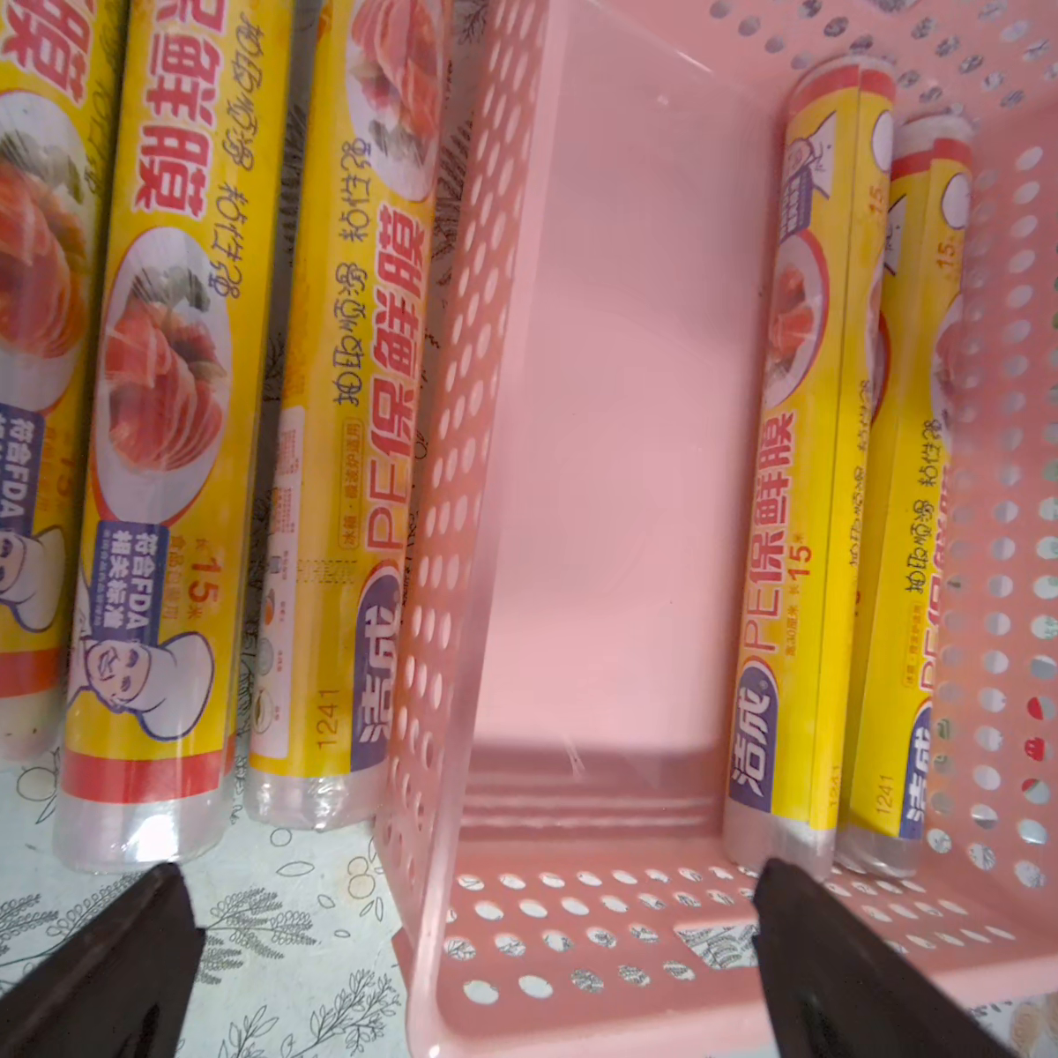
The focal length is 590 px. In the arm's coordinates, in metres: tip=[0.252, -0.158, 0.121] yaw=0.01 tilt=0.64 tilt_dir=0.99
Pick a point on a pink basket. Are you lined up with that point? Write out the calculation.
Pink basket: pixel (571, 894)
Going straight down, the gripper lands at: (432, 819)
Error right in the image ≈ 0.061 m
Error up in the image ≈ -0.047 m
Image right, in the arm's axes = (cos(yaw), sin(yaw)) = (cos(0.01), sin(0.01)) = (1.000, 0.010)
Image up, in the arm's axes = (-sin(yaw), cos(yaw)) = (-0.010, 1.000)
Move = error right × image right + error up × image up = 0.061 × (1.000, 0.010) + (-0.047) × (-0.010, 1.000) = (0.061, -0.046) m
Goal = tip + move = (0.252, -0.158) + (0.061, -0.046) = (0.313, -0.204) m
Length of the move = √(0.061² + (-0.046)²) = 0.076 m
Lined up (within 0.02 m)? 0.076 ≥ 0.02, so no
